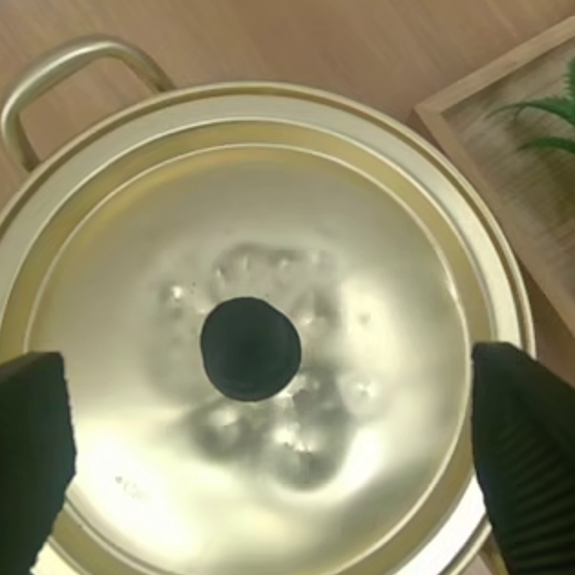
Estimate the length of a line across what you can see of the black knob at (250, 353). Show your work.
Actual size ≈ 2.8 cm
Opposite edges: (250, 298), (250, 400)
Size in pixels = 400 − 298 = 102 px
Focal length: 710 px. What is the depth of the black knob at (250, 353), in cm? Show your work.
Depth = focal length × actual size ÷ size in pixels = 710 × 2.8 ÷ 102 = 19.5 cm
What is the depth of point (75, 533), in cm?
19.6
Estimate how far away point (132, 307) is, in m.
0.212
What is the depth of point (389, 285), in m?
0.220
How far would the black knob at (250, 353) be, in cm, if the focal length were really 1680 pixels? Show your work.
Depth = focal length × actual size ÷ size in pixels = 1680 × 2.8 ÷ 102 = 46.1 cm
